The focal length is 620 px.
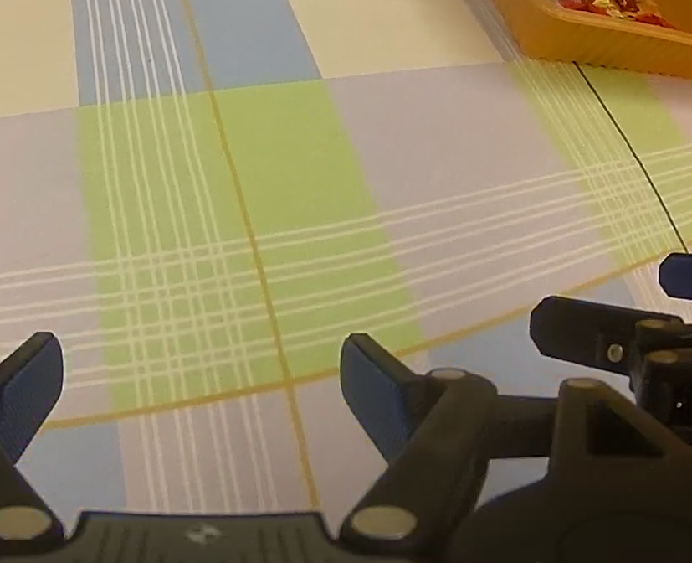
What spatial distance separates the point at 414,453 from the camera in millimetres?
82

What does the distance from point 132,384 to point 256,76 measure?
19.7cm

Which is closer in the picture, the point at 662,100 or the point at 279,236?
the point at 279,236

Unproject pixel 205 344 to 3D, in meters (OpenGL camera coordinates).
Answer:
(-0.062, -0.029, -0.275)

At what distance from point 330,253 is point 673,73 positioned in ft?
1.225

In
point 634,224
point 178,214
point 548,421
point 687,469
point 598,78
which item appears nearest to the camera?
point 687,469

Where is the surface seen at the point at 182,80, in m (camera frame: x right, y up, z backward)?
(-0.093, 0.116, -0.340)

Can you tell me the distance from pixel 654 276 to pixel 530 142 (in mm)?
120

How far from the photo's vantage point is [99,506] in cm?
23.2

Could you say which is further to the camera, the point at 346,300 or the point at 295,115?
the point at 295,115

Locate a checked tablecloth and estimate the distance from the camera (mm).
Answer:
(134, 99), 325 mm

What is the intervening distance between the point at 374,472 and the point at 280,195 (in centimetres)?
14.7

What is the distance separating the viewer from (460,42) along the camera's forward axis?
16.56 inches

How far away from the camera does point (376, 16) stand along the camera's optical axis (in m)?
0.411

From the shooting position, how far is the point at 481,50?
0.424 meters

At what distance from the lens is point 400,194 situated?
0.343 metres

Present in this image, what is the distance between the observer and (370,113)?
1.199 ft

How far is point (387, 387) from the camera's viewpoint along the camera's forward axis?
0.379 ft
